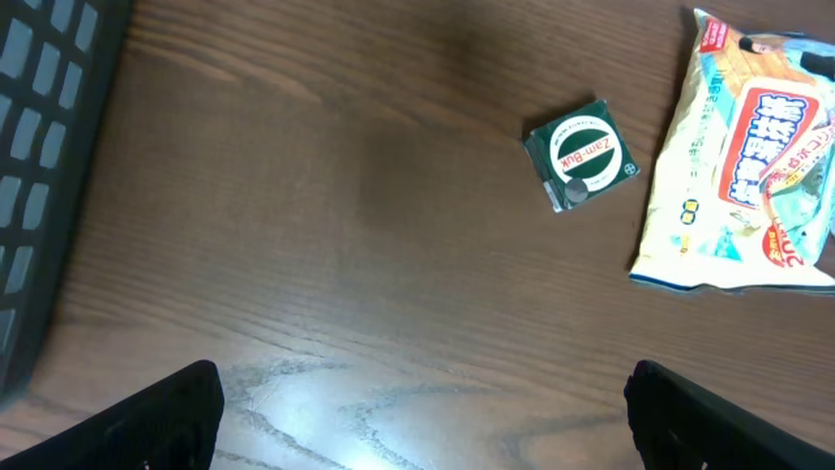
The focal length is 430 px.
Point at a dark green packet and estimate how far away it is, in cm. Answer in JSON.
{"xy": [578, 150], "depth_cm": 30.2}
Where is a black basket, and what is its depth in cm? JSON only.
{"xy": [61, 34], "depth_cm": 22.9}
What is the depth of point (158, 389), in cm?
7.8
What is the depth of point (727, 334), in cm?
33.3
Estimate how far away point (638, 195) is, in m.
0.333
